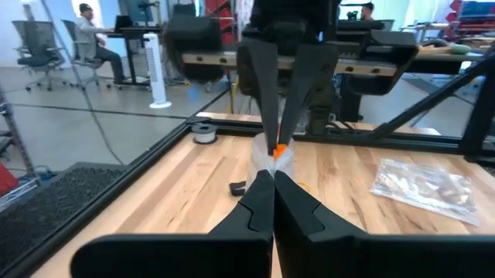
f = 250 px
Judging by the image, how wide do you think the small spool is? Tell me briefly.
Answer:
About 5.5 centimeters, judging by the image.
